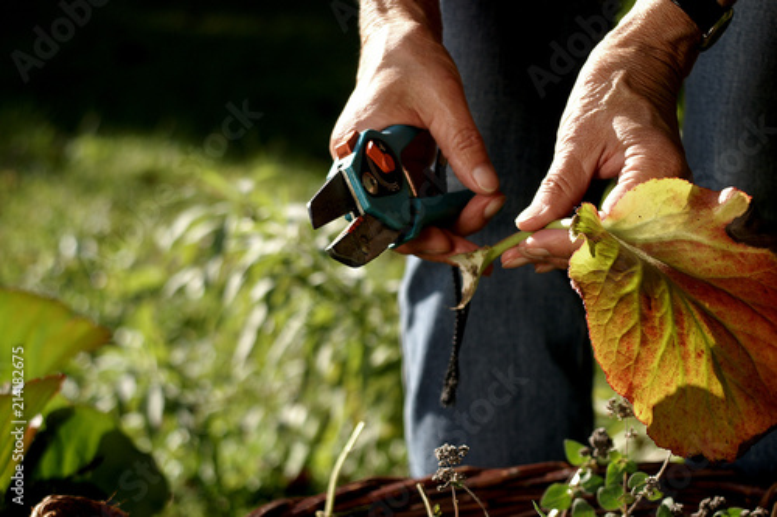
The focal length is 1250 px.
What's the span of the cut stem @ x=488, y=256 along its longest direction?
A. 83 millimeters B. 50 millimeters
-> A
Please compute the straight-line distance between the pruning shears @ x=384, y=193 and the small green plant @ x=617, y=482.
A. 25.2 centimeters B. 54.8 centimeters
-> A
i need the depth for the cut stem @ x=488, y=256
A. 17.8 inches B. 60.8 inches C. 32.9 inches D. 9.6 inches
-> C
